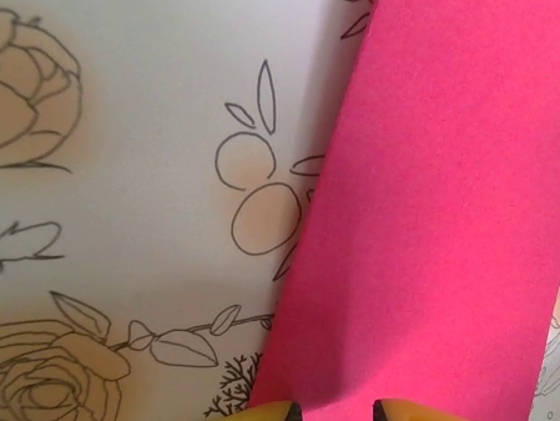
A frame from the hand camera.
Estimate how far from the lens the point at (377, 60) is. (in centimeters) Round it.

8 cm

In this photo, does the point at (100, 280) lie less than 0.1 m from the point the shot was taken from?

Yes

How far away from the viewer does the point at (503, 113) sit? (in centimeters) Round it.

10 cm

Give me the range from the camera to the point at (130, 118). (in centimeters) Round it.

6 cm

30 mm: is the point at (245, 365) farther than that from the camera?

Yes

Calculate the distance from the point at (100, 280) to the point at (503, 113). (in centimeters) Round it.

8 cm

